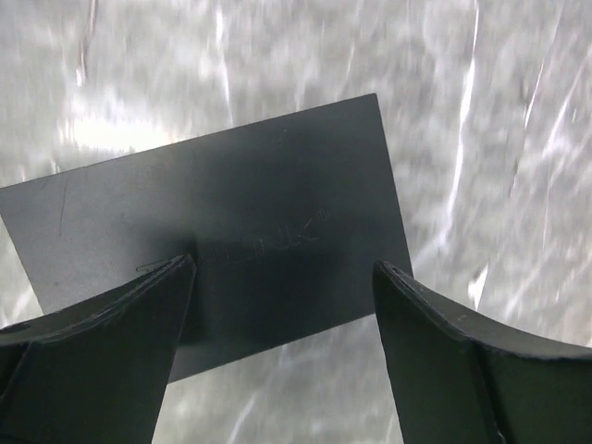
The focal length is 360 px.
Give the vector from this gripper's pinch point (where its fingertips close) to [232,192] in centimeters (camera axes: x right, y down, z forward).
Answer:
(-2.3, -3.2, 2.1)

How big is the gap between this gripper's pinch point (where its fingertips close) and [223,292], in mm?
42

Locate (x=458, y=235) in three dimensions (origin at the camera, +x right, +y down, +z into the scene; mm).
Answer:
(92, 6, 203)

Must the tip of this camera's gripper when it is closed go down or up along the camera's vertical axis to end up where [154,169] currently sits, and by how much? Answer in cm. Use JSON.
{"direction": "up", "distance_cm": 4.2}

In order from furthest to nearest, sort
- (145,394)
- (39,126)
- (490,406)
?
(39,126) > (145,394) > (490,406)

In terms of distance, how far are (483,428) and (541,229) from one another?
188 millimetres

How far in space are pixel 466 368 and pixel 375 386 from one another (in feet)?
0.513

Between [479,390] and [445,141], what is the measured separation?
157 millimetres

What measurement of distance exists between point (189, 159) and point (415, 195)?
0.118 metres

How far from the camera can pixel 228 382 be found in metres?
0.191

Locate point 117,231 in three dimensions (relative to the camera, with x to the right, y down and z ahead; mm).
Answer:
(-80, 3, 162)

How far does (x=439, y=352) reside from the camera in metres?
0.080

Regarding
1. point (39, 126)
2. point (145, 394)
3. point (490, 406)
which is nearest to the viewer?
point (490, 406)

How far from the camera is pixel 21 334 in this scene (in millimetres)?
71

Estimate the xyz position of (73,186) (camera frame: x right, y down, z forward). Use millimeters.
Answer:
(-96, -17, 156)

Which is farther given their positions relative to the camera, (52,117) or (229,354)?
(229,354)

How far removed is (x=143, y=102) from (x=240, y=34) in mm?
54

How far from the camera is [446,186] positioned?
0.197m

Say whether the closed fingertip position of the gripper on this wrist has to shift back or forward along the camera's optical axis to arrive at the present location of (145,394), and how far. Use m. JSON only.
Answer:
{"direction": "back", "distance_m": 0.043}

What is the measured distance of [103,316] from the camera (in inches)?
3.38

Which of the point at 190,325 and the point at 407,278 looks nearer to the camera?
the point at 407,278

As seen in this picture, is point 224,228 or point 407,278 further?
point 224,228

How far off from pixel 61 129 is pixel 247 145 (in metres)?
0.082

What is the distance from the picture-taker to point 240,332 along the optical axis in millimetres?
181

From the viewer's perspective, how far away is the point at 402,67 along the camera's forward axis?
0.182 meters

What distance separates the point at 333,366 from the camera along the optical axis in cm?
20.1

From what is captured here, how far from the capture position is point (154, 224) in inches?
6.49
